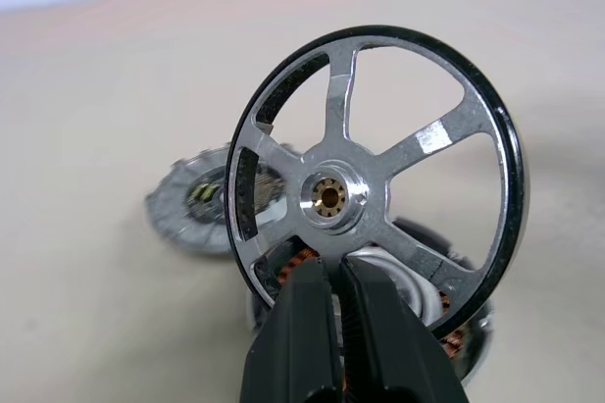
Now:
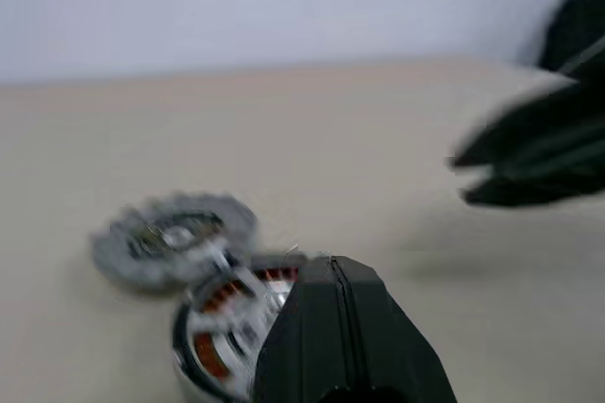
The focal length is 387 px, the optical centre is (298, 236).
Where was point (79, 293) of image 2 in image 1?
[143, 256]
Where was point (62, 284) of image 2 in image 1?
[124, 246]
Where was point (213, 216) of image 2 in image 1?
[271, 170]
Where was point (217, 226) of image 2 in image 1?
[277, 181]
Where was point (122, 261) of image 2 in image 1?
[183, 225]
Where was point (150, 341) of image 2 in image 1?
[221, 307]
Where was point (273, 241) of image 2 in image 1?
hidden
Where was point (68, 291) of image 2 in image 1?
[131, 254]
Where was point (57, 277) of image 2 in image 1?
[118, 238]
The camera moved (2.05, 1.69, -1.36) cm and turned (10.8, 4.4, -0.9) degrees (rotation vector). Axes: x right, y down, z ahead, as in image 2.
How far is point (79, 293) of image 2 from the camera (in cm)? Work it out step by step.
In image 1: (143, 256)
Lens distortion: small
Corrected for the turn = (143, 256) rotated by (-10.8, -4.4, 0.9) degrees = (101, 330)
Parallax in y = 330 - 293 = 37 px
Pixels from centre = 330 - 236 = 94 px
Depth = (focal length * move down - pixels from centre * move ahead) / parallax = (387 * 1.69 - 94 * (-1.36)) / 37 = (654.03 - (-127.84)) / 37 = 781.87 / 37 = 21.1 cm
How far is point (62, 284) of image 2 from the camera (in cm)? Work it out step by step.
In image 1: (124, 246)
Lens distortion: small
Corrected for the turn = (124, 246) rotated by (-10.8, -4.4, 0.9) degrees = (82, 319)
Parallax in y = 319 - 284 = 35 px
Pixels from centre = 319 - 236 = 83 px
Depth = (focal length * move down - pixels from centre * move ahead) / parallax = (387 * 1.69 - 83 * (-1.36)) / 35 = (654.03 - (-112.88)) / 35 = 766.91 / 35 = 21.9 cm
